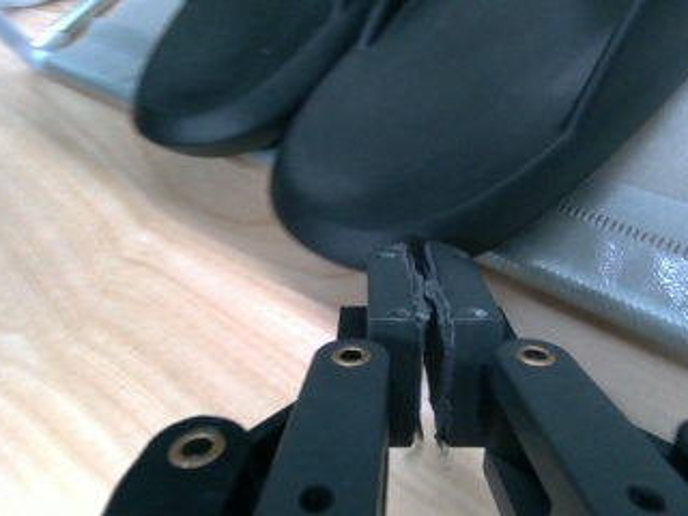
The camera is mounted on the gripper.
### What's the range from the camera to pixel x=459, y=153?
Roughly 12.7 centimetres from the viewpoint.

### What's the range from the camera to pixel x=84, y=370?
Roughly 17.4 centimetres from the viewpoint.

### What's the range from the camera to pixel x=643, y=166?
Roughly 14.1 centimetres from the viewpoint.

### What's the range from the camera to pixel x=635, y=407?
Roughly 11.6 centimetres from the viewpoint.

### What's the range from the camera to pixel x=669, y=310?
Roughly 11.8 centimetres from the viewpoint.

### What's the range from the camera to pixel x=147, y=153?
Roughly 22.4 centimetres from the viewpoint.

